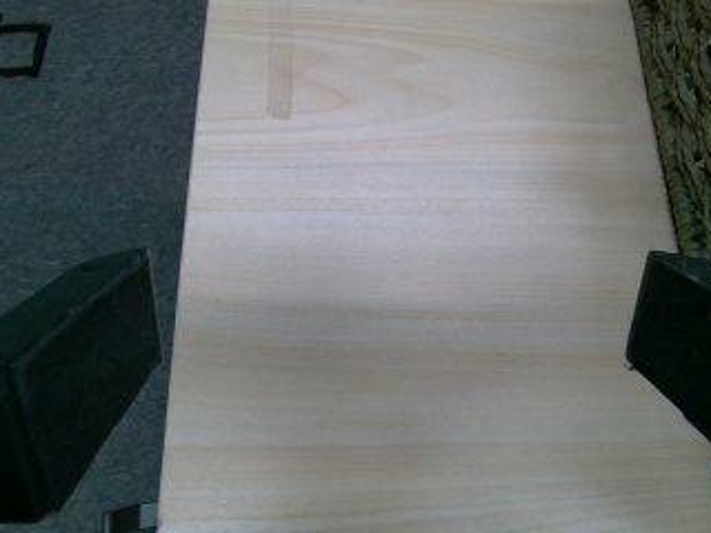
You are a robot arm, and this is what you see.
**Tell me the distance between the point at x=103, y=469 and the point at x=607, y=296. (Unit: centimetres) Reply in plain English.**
roughly 75.2 cm

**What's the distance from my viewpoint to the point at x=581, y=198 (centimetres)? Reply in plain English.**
The camera is 18.7 cm from the point at x=581, y=198.

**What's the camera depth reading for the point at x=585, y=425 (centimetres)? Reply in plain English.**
Looks like 16.4 cm.

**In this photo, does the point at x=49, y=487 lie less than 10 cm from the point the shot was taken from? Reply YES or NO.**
YES

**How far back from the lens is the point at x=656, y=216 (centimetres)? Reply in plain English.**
I'd estimate 18.6 cm.

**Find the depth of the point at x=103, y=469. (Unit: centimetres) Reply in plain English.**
69.9 cm or so.

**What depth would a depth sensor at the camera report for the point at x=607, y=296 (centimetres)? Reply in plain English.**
The point at x=607, y=296 sits about 17.7 cm away.

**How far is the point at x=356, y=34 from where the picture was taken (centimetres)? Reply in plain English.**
20.2 cm from the camera.

